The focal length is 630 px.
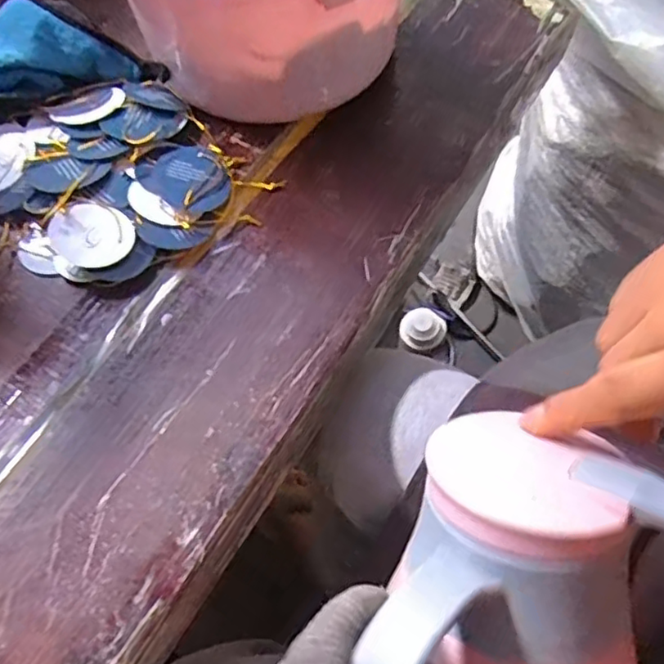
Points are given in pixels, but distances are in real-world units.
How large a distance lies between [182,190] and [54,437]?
185mm

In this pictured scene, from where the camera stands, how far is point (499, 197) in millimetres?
1094

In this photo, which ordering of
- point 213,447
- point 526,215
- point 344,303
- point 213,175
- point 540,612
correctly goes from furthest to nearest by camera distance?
point 526,215 > point 213,175 > point 344,303 > point 213,447 > point 540,612

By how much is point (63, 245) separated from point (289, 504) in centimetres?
47.3

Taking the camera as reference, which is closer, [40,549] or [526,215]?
[40,549]

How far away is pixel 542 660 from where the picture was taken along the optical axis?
242 mm

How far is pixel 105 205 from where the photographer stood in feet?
1.389

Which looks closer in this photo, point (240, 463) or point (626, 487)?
point (626, 487)

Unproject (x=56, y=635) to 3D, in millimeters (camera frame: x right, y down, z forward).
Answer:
(-141, 155, 320)

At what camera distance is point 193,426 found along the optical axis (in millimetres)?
370

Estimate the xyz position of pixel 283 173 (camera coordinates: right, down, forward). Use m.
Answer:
(-0.036, -0.117, 0.462)

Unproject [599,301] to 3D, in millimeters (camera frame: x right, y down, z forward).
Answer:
(331, -38, 773)

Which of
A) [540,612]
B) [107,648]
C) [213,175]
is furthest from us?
[213,175]

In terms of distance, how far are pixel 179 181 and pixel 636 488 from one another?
34.4cm

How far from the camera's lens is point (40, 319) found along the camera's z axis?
1.343 ft

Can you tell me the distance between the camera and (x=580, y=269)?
770 mm

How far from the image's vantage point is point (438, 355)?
3.795 feet

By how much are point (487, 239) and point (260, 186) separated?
793 millimetres

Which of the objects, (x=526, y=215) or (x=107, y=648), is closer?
(x=107, y=648)

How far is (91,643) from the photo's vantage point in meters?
0.317

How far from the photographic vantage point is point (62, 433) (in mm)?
371

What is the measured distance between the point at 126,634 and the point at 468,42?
488 mm

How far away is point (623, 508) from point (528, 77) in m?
0.383
